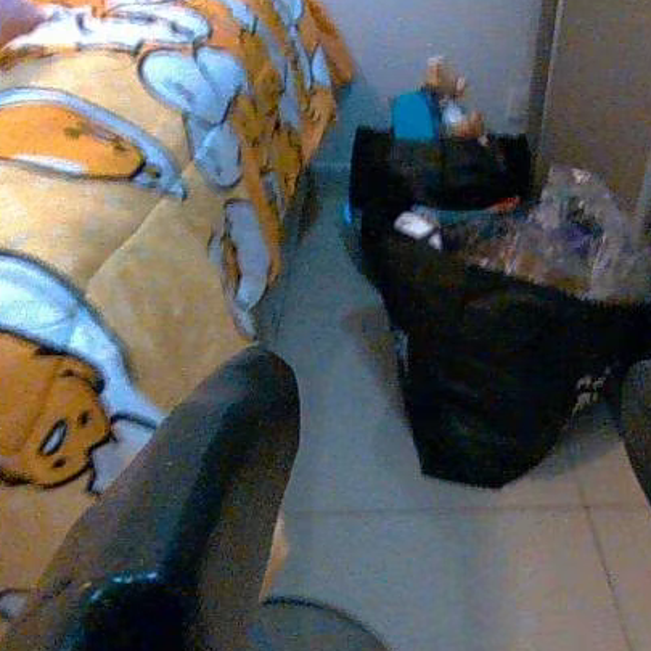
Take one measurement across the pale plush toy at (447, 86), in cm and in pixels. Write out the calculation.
True span ≈ 17.3 cm
Edge pixels: (434, 57), (470, 138)
Span in the image = √((470 − 434)² + (138 − 57)²) = 89 px
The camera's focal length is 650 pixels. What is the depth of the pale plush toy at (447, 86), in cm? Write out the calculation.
Distance from the camera = focal length × true span / span in the image = 650 × 17.3 / 89 = 126.3 cm
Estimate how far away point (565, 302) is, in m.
0.848
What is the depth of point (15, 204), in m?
0.446
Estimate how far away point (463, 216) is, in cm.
105.5
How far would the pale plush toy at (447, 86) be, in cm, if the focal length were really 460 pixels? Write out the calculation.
Distance from the camera = focal length × true span / span in the image = 460 × 17.3 / 89 = 89.4 cm
